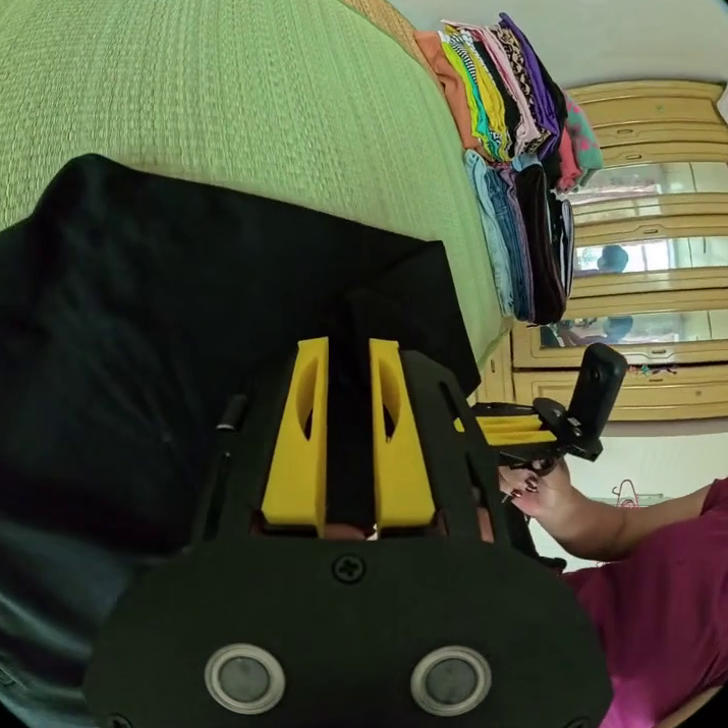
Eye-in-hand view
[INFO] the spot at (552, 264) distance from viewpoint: 89.0 centimeters
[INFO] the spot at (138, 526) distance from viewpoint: 15.5 centimeters
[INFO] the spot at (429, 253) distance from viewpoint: 49.6 centimeters
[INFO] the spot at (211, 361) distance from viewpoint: 21.8 centimeters
